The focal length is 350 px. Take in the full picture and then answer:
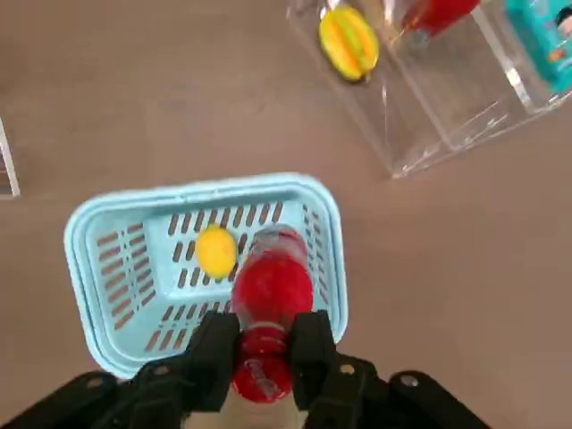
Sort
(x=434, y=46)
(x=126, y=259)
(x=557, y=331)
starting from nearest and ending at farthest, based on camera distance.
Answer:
(x=126, y=259), (x=434, y=46), (x=557, y=331)

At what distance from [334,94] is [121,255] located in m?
0.405

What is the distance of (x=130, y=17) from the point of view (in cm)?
52.6

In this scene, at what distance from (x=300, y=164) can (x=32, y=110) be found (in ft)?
1.429

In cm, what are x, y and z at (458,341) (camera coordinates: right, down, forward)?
(31.5, 22.9, 63.5)

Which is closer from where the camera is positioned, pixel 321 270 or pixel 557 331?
pixel 321 270

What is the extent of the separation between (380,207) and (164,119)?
383mm

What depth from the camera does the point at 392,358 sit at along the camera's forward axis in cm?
63.7

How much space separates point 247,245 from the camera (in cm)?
58.8

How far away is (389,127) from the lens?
566 millimetres

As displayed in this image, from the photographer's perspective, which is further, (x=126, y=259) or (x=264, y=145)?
(x=264, y=145)

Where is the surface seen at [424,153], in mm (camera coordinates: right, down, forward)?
(227, -108, 574)

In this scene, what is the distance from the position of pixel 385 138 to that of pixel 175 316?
0.445 m

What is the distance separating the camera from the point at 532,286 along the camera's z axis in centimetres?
62.1

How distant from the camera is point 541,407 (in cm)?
66.2

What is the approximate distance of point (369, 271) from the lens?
1.992 feet

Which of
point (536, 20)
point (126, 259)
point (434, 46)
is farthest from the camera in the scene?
point (434, 46)

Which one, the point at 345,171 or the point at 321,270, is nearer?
the point at 321,270

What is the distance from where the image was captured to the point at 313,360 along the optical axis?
0.351ft

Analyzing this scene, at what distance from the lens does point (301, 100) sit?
1.822 feet

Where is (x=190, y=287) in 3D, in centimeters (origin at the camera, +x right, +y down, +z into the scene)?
(-17.0, 12.0, 59.9)

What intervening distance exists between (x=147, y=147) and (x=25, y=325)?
38.5 centimetres

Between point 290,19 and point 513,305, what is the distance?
2.062 ft
